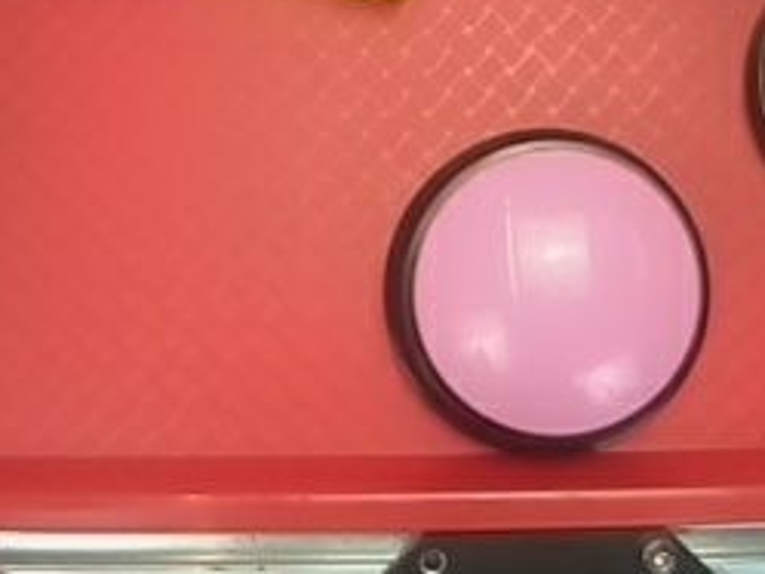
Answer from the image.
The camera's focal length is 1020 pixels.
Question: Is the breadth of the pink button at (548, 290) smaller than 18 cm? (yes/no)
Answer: Yes.

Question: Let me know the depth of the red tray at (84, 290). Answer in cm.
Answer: Approx. 28.4 cm.

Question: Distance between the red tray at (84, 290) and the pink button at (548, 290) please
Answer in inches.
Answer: Approx. 5.2 in.

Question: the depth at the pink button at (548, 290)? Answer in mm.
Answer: Approx. 250 mm.

